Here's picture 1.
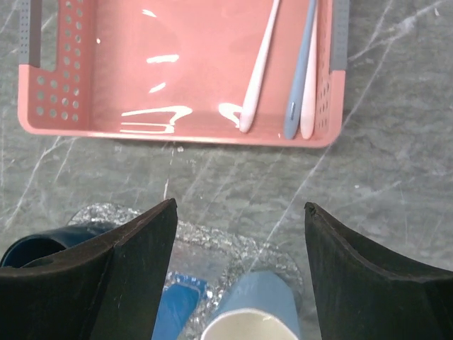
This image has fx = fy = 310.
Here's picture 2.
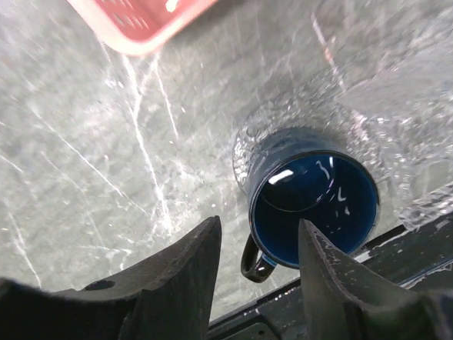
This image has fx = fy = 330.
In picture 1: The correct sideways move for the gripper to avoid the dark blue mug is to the right.
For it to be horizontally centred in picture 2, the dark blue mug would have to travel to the left.
